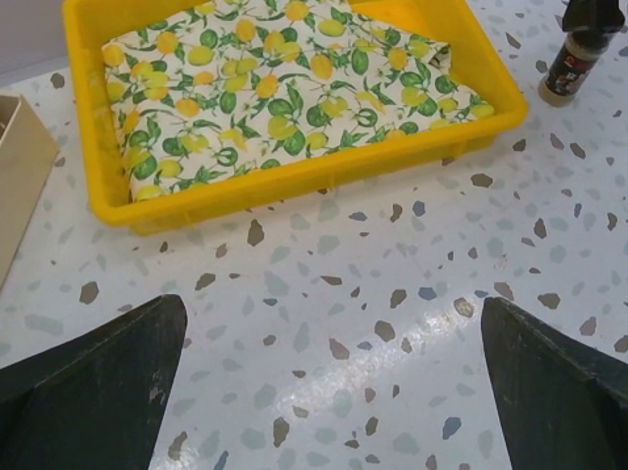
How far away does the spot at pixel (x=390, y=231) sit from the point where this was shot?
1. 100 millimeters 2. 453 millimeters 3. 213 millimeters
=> 2. 453 millimeters
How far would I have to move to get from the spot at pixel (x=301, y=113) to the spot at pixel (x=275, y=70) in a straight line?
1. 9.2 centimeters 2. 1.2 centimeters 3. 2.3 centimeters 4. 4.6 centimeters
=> 4. 4.6 centimeters
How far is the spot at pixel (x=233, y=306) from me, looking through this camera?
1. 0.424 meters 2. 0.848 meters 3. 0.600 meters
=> 1. 0.424 meters
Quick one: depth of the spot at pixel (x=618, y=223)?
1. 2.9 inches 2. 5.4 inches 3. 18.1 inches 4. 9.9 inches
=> 3. 18.1 inches
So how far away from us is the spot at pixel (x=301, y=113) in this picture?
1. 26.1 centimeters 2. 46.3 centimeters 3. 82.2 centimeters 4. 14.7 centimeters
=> 2. 46.3 centimeters
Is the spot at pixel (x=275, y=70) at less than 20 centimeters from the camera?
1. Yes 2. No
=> 2. No
